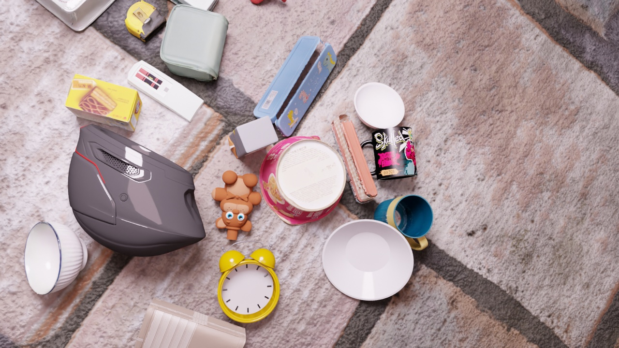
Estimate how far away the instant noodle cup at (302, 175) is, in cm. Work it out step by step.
Edges: (302, 136), (302, 224)
True span ≈ 17.1 cm
Span in the image = 224 − 136 = 88 px
Focal length ≈ 440 px
Distance = focal length × true span / span in the image = 440 × 17.1 / 88 = 85.5 cm
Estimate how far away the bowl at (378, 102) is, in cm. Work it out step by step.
Edges: (353, 104), (404, 104)
True span ≈ 10.6 cm
Span in the image = 404 − 353 = 51 px
Distance = focal length × true span / span in the image = 440 × 10.6 / 51 = 91.5 cm
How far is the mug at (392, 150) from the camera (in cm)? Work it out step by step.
Edges: (361, 147), (414, 147)
True span ≈ 11.0 cm
Span in the image = 414 − 361 = 53 px
Distance = focal length × true span / span in the image = 440 × 11.0 / 53 = 91.3 cm
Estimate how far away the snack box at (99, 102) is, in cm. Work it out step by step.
Edges: (68, 93), (140, 113)
True span ≈ 13.3 cm
Span in the image = √((140 − 68)² + (113 − 93)²) = 75 px
Distance = focal length × true span / span in the image = 440 × 13.3 / 75 = 78.0 cm
